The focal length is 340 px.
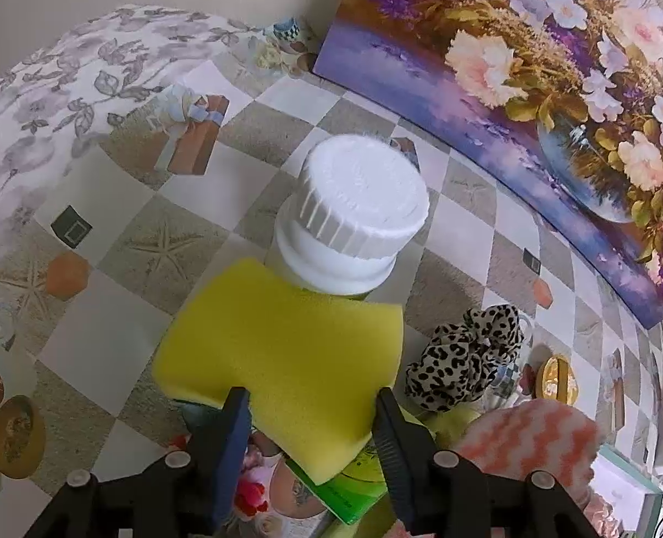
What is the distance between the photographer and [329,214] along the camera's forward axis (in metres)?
0.113

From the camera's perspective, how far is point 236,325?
0.135 meters

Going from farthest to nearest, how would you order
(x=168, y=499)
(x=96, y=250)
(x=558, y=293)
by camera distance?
(x=558, y=293) > (x=96, y=250) > (x=168, y=499)

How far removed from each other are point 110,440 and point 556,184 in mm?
450

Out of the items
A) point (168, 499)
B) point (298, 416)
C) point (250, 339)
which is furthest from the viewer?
point (250, 339)

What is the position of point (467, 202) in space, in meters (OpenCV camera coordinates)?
(0.127, -0.064, 0.296)

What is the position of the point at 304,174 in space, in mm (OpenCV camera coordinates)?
(-9, -34, 118)

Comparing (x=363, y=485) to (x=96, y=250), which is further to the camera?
(x=96, y=250)

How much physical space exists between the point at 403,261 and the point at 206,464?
7.88 inches

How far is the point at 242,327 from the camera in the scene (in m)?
0.135

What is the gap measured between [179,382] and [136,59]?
359 millimetres

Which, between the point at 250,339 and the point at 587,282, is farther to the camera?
the point at 587,282

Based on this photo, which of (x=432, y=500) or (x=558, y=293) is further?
(x=558, y=293)

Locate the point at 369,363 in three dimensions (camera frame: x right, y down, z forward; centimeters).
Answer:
(1.5, 3.5, 12.3)

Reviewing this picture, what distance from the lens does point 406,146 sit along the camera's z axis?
0.307 meters

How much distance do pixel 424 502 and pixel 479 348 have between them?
6.03 inches

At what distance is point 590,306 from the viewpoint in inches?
11.85

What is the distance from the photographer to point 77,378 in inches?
5.58

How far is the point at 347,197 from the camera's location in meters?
0.116

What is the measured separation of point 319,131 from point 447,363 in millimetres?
217

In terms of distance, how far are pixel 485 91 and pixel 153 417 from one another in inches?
15.08

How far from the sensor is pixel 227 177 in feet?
0.757

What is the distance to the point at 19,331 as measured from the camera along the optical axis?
134 millimetres
